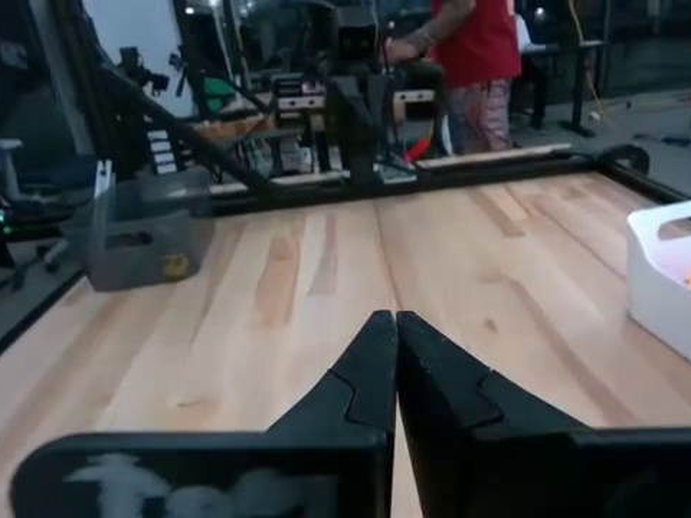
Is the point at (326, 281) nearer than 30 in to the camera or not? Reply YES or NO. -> YES
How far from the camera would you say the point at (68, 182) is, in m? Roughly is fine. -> 2.65 m
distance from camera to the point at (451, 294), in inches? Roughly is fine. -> 17 in
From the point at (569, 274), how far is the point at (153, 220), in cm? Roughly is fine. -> 42 cm
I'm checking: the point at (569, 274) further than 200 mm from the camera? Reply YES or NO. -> YES
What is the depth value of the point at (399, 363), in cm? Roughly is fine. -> 9 cm
